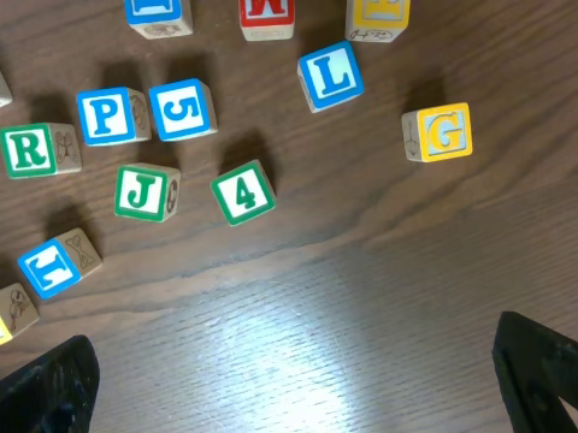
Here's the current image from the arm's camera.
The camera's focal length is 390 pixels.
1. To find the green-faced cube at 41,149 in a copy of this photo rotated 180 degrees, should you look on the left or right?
Right
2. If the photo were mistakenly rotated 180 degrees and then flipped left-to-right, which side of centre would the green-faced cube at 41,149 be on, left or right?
Left
